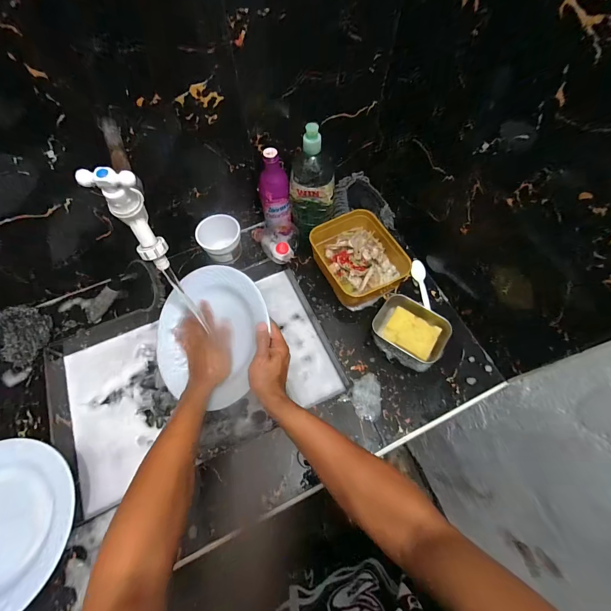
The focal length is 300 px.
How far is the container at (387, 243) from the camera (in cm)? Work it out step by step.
Opposite edges: (336, 217), (384, 295)
True span ~ 20.3 cm
Span in the image = sqrt((384 - 336)**2 + (295 - 217)**2) = 92 px
Distance = focal length * true span / span in the image = 300 * 20.3 / 92 = 66.2 cm
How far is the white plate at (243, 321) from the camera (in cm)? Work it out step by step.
Opposite edges: (212, 265), (212, 410)
True span ~ 26.5 cm
Span in the image = 410 - 265 = 145 px
Distance = focal length * true span / span in the image = 300 * 26.5 / 145 = 54.8 cm
